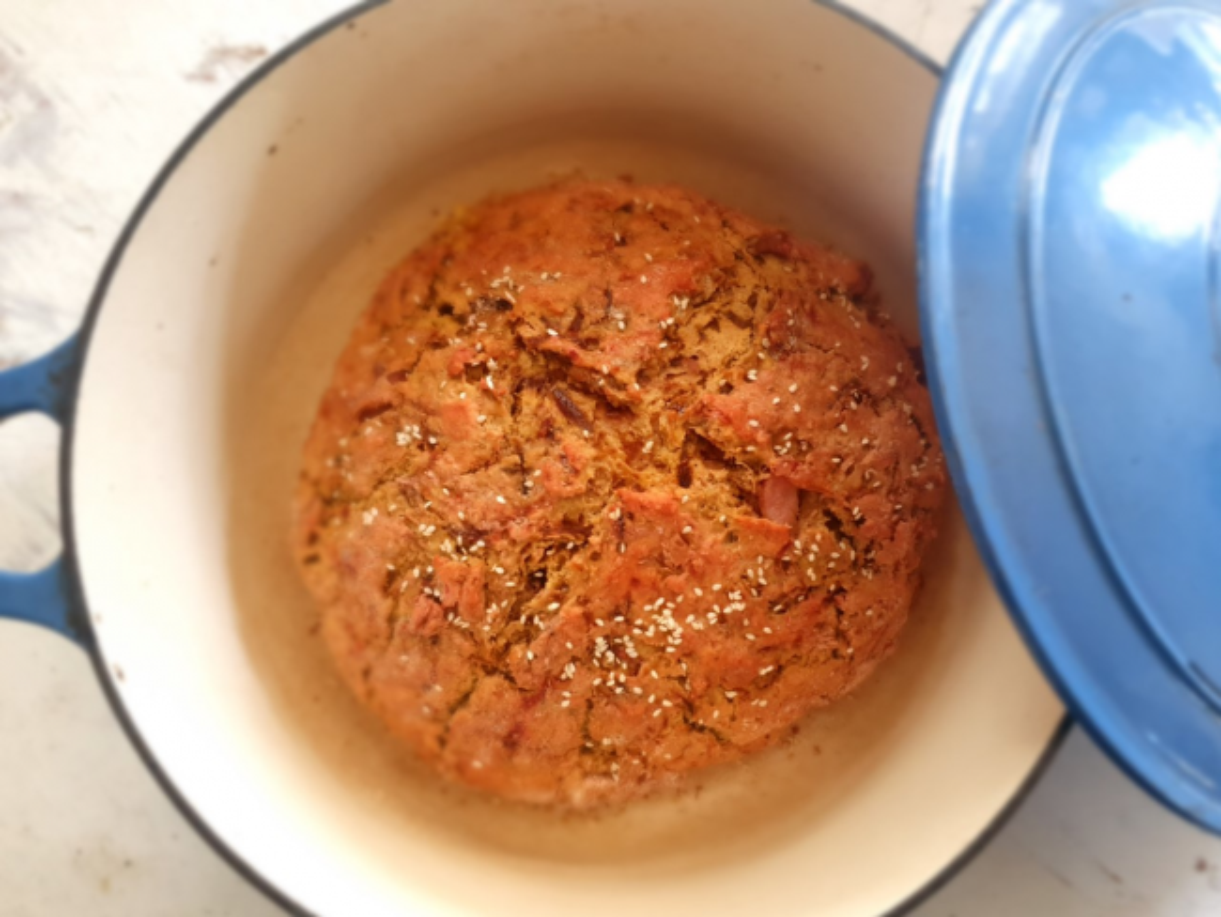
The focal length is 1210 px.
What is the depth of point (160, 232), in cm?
30.4
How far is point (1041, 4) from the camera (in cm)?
26.8
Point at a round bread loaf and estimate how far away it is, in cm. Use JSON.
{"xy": [615, 491], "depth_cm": 31.9}
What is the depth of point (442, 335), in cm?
34.1
